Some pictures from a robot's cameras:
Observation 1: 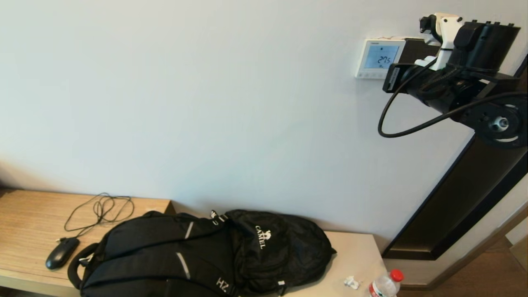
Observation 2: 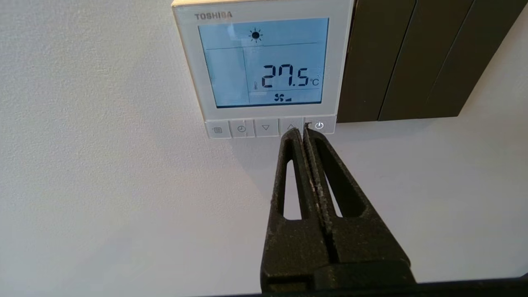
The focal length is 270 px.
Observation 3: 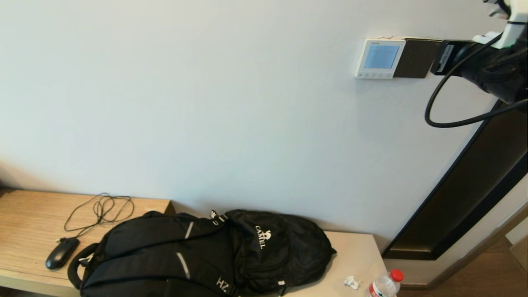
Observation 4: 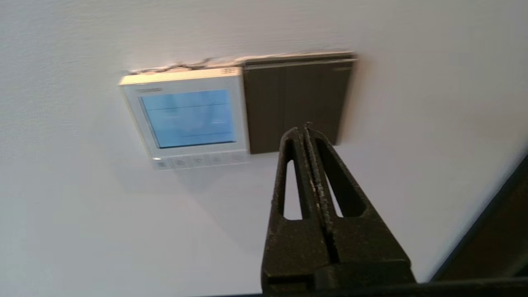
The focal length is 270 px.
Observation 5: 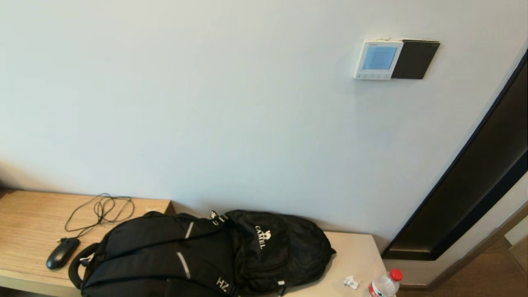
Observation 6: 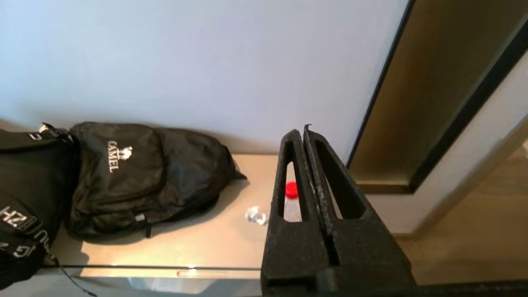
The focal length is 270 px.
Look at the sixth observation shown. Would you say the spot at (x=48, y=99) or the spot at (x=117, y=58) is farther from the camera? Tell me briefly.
The spot at (x=48, y=99) is the farther one.
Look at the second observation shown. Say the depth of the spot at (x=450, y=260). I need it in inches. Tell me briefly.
I'd estimate 13.7 inches.
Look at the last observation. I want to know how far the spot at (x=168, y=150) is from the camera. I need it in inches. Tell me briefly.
It's 27.8 inches away.
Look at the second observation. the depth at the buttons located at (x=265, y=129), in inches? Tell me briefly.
It's about 6.9 inches away.
